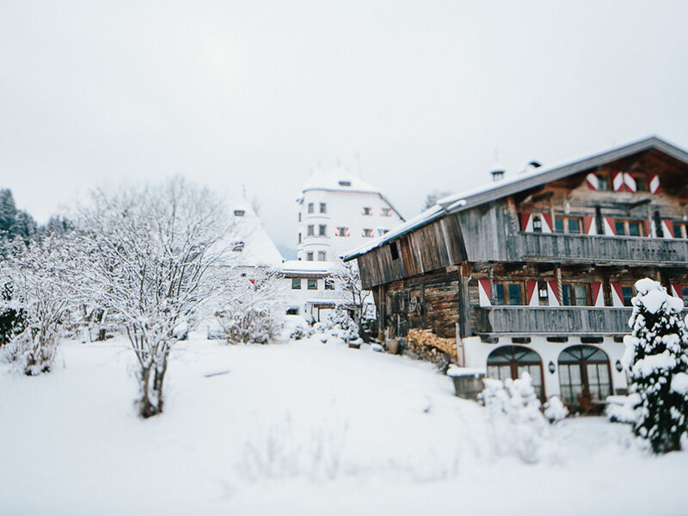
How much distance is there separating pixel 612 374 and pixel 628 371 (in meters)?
8.82

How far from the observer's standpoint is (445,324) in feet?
63.6

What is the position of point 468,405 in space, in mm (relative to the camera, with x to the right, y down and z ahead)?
(3723, 4419, 13883)

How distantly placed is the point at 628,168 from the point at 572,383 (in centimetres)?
995

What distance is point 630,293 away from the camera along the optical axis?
20.6 m

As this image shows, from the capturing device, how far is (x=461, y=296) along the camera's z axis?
1772 cm

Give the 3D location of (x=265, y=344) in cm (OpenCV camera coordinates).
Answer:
(-365, 401, 2152)

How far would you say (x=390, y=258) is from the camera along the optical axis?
23562mm

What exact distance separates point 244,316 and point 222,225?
569 centimetres

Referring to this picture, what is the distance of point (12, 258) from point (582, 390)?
82.1 ft

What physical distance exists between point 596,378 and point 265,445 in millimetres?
15053

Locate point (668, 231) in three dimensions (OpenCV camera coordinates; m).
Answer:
(14.72, -1.19, 21.02)

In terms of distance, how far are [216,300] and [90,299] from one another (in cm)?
496

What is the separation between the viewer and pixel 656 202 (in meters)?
21.1

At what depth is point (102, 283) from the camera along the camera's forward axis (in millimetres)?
12320

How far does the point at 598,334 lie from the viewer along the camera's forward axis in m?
17.9

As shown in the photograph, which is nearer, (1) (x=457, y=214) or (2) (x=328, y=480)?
(2) (x=328, y=480)

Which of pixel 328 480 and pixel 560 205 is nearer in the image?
pixel 328 480

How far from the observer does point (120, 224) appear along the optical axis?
15094 millimetres

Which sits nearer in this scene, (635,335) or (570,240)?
(635,335)

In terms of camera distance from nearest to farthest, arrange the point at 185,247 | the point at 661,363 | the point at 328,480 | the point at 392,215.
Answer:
the point at 328,480 → the point at 661,363 → the point at 185,247 → the point at 392,215

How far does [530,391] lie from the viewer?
32.0ft

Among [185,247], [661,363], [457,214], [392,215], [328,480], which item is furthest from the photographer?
[392,215]
